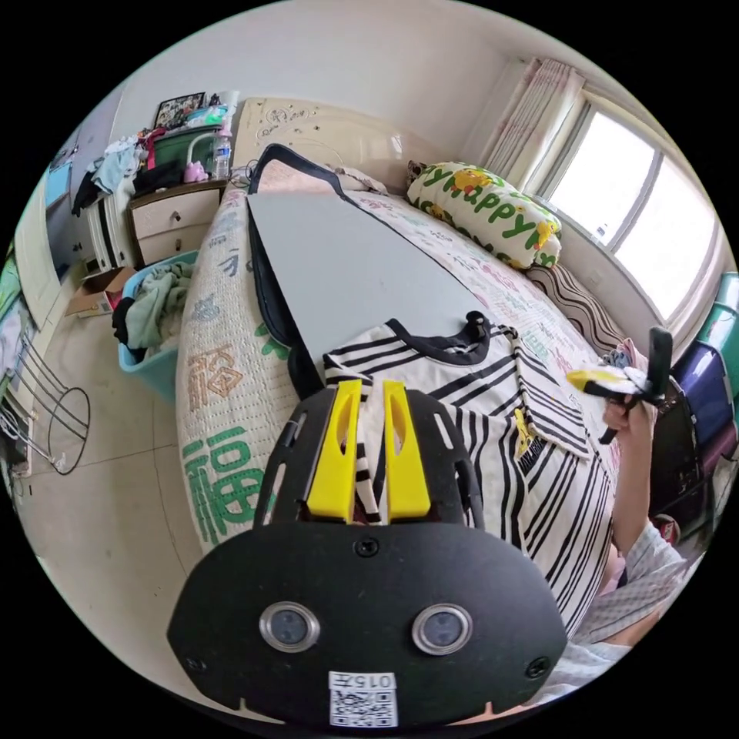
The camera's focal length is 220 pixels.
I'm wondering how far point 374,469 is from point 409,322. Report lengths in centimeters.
They're about 22.7 cm apart.
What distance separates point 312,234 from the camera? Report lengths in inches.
17.4 in or so.
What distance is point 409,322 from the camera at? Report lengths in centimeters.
Somewhere near 32.4 cm.
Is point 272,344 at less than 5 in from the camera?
No.
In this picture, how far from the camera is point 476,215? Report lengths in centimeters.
It's about 97.8 cm away.
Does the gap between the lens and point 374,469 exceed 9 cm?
Yes.
